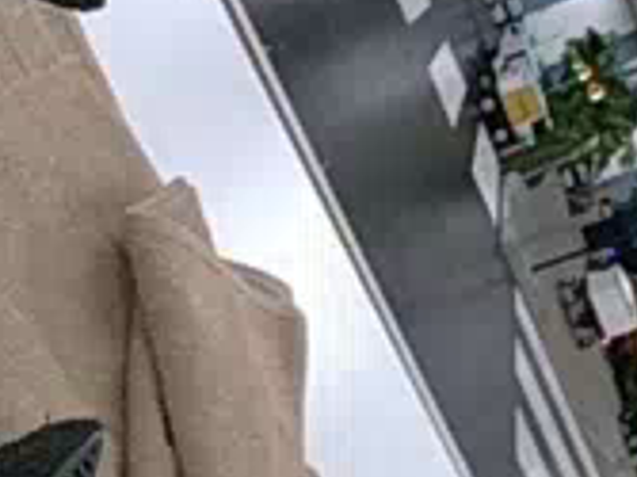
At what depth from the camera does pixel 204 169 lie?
1.843 feet

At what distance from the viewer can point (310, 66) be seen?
12.534 feet

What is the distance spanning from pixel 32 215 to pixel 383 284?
3271 millimetres

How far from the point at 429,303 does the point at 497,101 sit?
16.771 ft

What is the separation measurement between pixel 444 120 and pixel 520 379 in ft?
7.175

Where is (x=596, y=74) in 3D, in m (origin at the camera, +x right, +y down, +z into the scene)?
(3.090, -1.823, 8.795)

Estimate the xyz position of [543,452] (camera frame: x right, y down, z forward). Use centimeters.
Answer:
(146.6, 138.8, 525.5)

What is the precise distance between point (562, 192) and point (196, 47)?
8.722 metres

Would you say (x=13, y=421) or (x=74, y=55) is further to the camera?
(x=74, y=55)

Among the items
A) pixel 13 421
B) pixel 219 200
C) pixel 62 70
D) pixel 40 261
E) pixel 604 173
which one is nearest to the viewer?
pixel 13 421

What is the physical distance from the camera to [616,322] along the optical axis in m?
7.940

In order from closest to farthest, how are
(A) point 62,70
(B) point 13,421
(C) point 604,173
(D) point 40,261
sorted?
(B) point 13,421 → (D) point 40,261 → (A) point 62,70 → (C) point 604,173

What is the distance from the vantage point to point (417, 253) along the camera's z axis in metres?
4.337

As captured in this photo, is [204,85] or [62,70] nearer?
[62,70]

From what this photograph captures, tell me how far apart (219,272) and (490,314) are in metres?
5.136

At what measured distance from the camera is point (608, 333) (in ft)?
26.191

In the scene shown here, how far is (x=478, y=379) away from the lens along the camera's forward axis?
14.837 ft

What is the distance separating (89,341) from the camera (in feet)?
1.274

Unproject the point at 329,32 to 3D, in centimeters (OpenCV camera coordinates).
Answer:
(7.2, -109.0, 436.5)

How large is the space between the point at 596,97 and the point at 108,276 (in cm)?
895.0

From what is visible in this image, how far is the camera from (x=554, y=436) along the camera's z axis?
19.018ft

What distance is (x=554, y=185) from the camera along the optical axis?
8.876 m
